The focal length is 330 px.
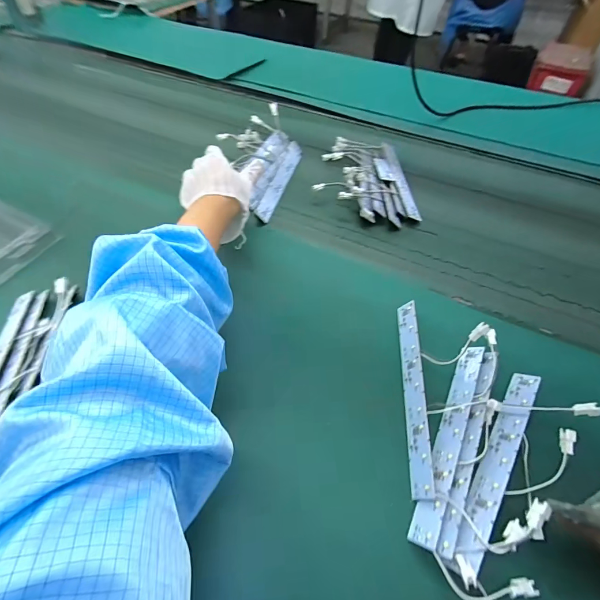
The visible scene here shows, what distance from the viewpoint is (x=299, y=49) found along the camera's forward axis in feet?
2.741

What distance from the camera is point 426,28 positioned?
1.825m

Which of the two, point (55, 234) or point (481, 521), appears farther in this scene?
point (55, 234)

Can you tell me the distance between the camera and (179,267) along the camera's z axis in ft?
0.847

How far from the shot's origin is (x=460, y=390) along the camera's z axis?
33.5 centimetres

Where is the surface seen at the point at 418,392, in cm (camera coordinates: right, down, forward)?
(11.7, 9.1, 32.5)

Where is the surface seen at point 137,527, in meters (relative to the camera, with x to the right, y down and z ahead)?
(-0.073, 0.102, 0.148)

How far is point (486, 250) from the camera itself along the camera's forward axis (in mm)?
468

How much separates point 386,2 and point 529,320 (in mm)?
2088

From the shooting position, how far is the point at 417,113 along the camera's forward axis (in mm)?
683

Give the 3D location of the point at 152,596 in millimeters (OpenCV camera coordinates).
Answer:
(-61, 122, 136)

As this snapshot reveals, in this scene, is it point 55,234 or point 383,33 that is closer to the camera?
point 55,234

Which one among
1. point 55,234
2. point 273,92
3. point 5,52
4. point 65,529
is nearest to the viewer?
point 65,529

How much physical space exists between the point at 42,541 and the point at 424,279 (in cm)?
42.2

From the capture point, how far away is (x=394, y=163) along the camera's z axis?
57.8cm

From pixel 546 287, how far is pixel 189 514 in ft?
1.558

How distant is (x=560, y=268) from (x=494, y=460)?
294 millimetres

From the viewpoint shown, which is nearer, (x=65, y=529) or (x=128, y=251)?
(x=65, y=529)

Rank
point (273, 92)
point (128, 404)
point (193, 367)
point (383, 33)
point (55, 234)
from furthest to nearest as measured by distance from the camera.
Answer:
point (383, 33)
point (273, 92)
point (55, 234)
point (193, 367)
point (128, 404)

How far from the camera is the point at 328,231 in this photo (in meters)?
0.493

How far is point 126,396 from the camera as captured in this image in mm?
194

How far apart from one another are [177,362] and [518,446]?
11.90 inches

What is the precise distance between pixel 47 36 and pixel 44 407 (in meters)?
1.214
